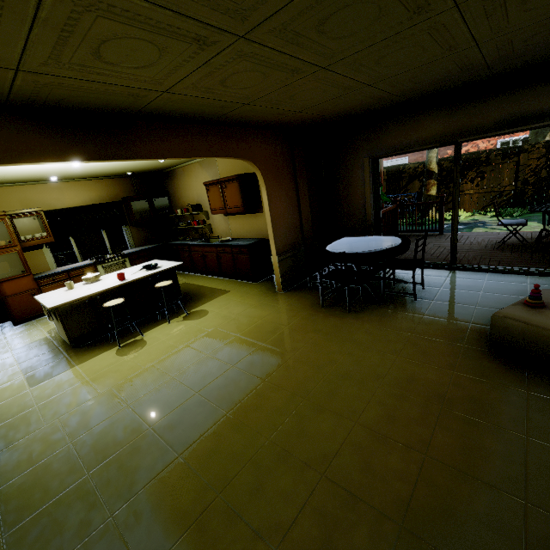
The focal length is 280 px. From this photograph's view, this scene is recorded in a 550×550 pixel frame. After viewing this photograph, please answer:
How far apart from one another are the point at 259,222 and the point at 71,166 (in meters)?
3.65

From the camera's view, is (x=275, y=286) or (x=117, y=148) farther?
(x=275, y=286)

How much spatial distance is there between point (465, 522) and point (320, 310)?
2.82m

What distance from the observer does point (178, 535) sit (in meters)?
1.64

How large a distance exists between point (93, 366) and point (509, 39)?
575cm

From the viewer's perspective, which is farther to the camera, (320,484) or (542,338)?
(542,338)

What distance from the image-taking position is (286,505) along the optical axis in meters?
1.70

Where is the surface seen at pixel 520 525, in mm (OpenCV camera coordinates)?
(1288, 1315, 1443)

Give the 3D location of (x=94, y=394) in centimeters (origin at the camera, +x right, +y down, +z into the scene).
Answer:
(-200, 134, 306)

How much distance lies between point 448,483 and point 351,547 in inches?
28.1

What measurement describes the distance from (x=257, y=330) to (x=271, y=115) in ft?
9.78

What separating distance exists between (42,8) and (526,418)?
12.3 feet

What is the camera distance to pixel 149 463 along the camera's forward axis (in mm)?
2133

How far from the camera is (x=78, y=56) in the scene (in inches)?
65.9

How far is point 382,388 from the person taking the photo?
249 centimetres

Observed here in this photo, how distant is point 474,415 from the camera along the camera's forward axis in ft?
6.87

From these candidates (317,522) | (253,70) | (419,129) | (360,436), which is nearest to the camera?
(317,522)

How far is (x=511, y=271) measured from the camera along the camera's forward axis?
14.2 feet

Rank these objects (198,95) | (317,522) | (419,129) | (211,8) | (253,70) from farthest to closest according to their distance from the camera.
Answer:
(419,129) > (198,95) > (253,70) > (317,522) > (211,8)

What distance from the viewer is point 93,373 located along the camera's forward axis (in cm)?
349

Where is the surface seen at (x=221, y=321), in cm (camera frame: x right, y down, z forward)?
(-85, 74, 434)

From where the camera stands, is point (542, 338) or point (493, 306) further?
point (493, 306)

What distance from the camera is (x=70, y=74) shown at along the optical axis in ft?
6.12
